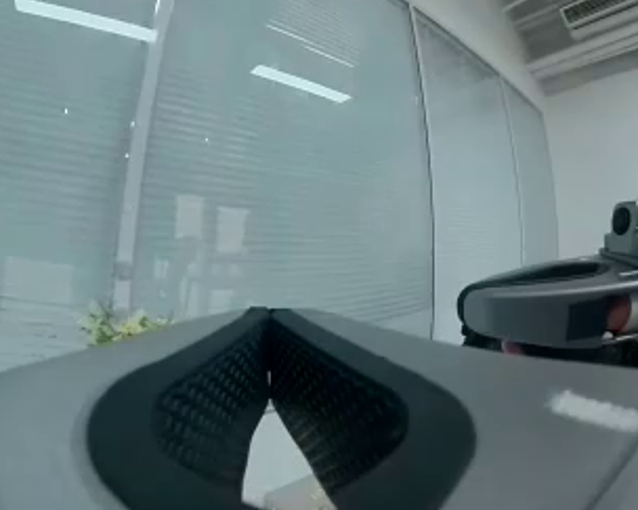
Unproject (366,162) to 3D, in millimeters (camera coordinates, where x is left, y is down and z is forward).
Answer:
(-159, -292, 1001)

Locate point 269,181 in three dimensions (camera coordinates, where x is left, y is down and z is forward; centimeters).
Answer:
(12.3, -18.3, 77.9)

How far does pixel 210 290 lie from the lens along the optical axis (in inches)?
27.85

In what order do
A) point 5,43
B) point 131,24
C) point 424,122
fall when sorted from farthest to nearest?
point 424,122
point 131,24
point 5,43

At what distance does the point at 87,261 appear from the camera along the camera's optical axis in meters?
0.529

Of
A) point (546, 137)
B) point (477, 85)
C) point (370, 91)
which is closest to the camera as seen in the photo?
point (370, 91)

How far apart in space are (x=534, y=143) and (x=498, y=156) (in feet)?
3.145

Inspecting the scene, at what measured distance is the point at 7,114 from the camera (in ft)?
1.262

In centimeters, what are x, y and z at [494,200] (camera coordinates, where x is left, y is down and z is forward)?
(-97.0, -25.5, 167.4)

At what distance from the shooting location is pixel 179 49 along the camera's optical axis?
23.17 inches

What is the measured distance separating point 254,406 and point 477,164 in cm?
173.8

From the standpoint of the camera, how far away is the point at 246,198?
74.2 cm

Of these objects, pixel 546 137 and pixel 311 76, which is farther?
pixel 546 137

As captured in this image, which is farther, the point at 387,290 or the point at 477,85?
the point at 477,85

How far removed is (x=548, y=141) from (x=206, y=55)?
3.303 m

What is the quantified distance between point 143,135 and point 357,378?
2.217 ft

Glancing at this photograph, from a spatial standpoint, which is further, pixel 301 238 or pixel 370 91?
pixel 370 91

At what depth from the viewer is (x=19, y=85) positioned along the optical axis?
0.387 m

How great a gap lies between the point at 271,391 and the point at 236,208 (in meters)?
0.655

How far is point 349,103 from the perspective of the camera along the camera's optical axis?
94.6cm

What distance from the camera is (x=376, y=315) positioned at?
3.493 ft

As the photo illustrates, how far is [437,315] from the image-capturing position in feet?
4.217

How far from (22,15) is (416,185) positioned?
1312 mm
